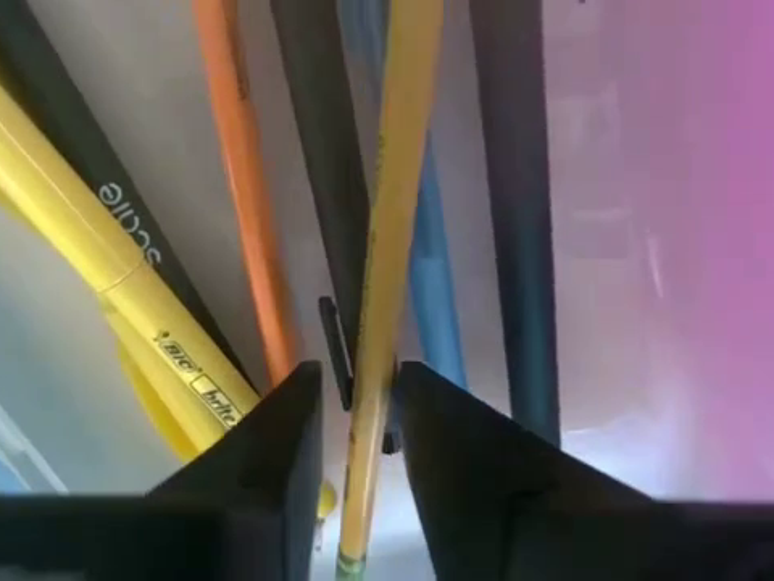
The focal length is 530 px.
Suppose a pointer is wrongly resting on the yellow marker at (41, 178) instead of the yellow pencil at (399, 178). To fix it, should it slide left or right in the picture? right
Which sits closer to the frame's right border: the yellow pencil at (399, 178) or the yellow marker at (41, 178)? the yellow pencil
